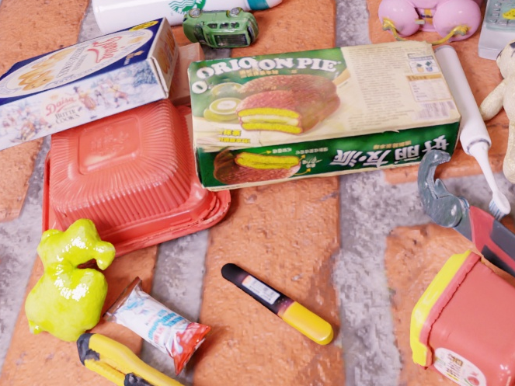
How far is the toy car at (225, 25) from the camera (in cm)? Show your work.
Edge pixels: (183, 28), (258, 26)
True span ~ 8.7 cm
Apparent span = sqrt((258 - 183)**2 + (28 - 26)**2) = 75 px
Focal length ~ 710 px
Distance = focal length * true span / apparent span = 710 * 8.7 / 75 = 82.4 cm
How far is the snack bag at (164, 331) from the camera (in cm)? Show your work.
Edge pixels: (119, 295), (194, 351)
True span ~ 7.8 cm
Apparent span = sqrt((194 - 119)**2 + (351 - 295)**2) = 94 px
Distance = focal length * true span / apparent span = 710 * 7.8 / 94 = 58.9 cm
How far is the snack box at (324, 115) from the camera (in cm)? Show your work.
Edge pixels: (192, 129), (455, 103)
True span ~ 24.9 cm
Apparent span = sqrt((455 - 192)**2 + (129 - 103)**2) = 264 px
Distance = focal length * true span / apparent span = 710 * 24.9 / 264 = 67.0 cm
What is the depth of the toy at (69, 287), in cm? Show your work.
Edge pixels: (86, 218), (59, 339)
True span ~ 10.6 cm
Apparent span = sqrt((86 - 59)**2 + (339 - 218)**2) = 124 px
Distance = focal length * true span / apparent span = 710 * 10.6 / 124 = 60.7 cm
